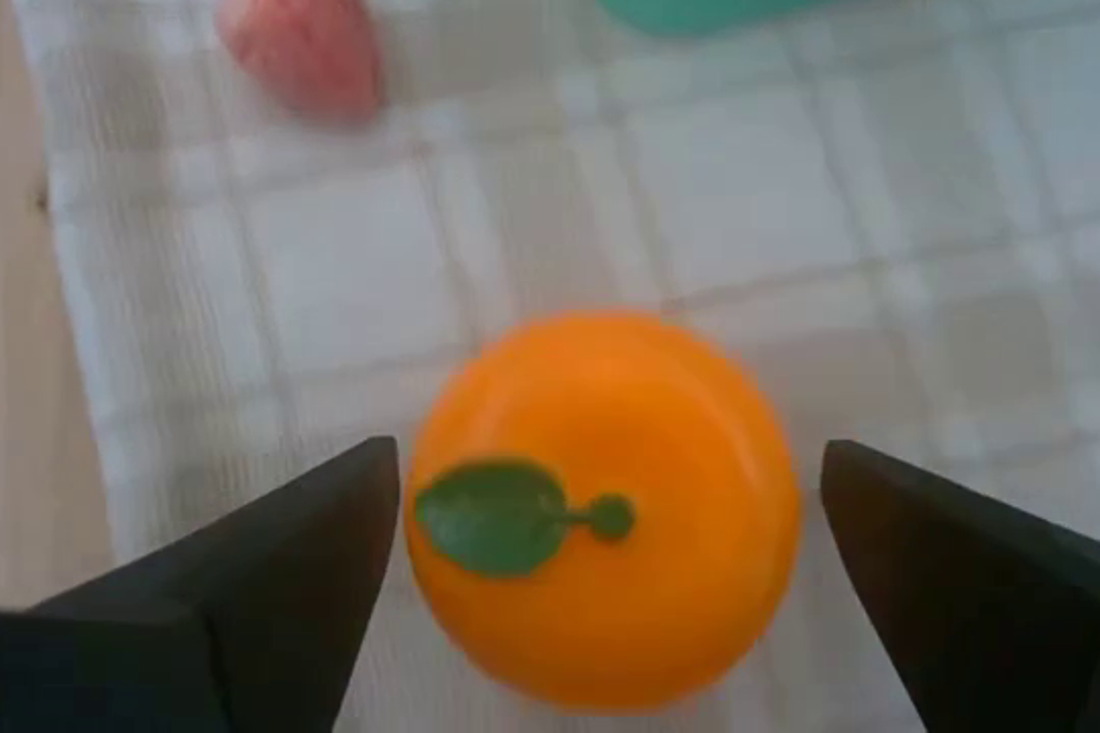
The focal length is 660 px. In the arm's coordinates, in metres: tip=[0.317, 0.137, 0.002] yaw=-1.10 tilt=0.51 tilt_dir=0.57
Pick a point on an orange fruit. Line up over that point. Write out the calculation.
Orange fruit: pixel (603, 499)
Going straight down, the gripper lands at: (622, 477)
Offset right in the image ≈ -0.003 m
Offset up in the image ≈ -0.002 m
Image right, in the arm's axes = (cos(yaw), sin(yaw)) = (cos(-1.10), sin(-1.10)) = (0.454, -0.891)
Image up, in the arm's axes = (-sin(yaw), cos(yaw)) = (0.891, 0.454)
Move = offset right × image right + offset up × image up = -0.003 × (0.454, -0.891) + (-0.002) × (0.891, 0.454) = (-0.003, 0.002) m
New position = tip + move = (0.317, 0.137) + (-0.003, 0.002) = (0.314, 0.139) m
Length of the move = √((-0.003)² + 0.002²) = 0.004 m
Lined up already (within 0.02 m)? 0.004 < 0.02, so yes
